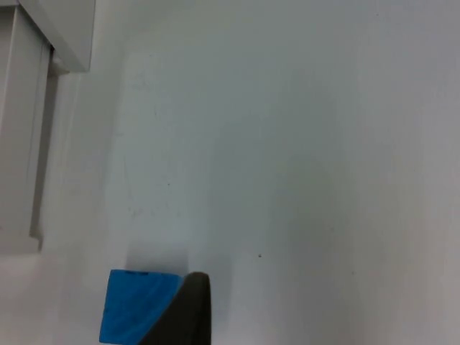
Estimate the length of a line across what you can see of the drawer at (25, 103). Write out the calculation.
Actual size: about 18.5 cm
Edges: (25, 14), (25, 251)
Size in pixels = 251 - 14 = 237 px
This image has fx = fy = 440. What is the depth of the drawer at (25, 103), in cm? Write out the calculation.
Depth = focal length * actual size / size in pixels = 440 * 18.5 / 237 = 34.3 cm
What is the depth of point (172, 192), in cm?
37.9
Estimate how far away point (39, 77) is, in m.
0.376
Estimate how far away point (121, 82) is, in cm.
41.8
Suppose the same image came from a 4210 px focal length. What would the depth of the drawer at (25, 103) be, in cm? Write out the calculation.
Depth = focal length * actual size / size in pixels = 4210 * 18.5 / 237 = 328.6 cm
